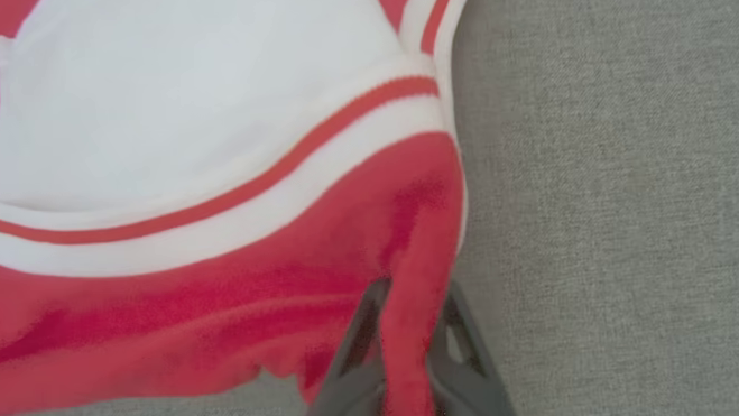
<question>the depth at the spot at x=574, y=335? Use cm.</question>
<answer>16.2</answer>
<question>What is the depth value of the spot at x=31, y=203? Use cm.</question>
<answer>17.3</answer>
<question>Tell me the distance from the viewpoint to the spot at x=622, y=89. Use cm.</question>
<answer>17.6</answer>
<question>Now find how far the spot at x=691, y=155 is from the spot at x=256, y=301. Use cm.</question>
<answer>14.1</answer>
